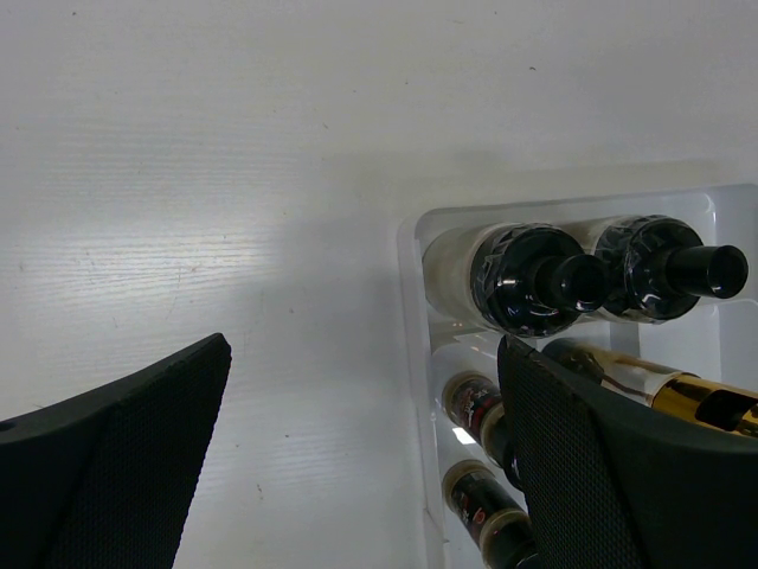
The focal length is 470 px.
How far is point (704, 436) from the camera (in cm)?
7.0
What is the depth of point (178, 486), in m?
0.111
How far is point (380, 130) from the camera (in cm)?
32.0
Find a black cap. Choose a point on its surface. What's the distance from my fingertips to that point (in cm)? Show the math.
Where the fingertips would meet: at (360, 341), depth ≈ 14.9 cm
Black cap: at (699, 272), depth ≈ 21.2 cm
Forward = object depth − fingertip depth = 21.2 − 14.9 = 6.3 cm
Right of the fingertips ≈ 15.4 cm
Down from the fingertips ≈ -2.4 cm
Distance = √(forward² + right² + down²) = √(6.3² + 15.4² + (-2.4)²) = 16.8 cm
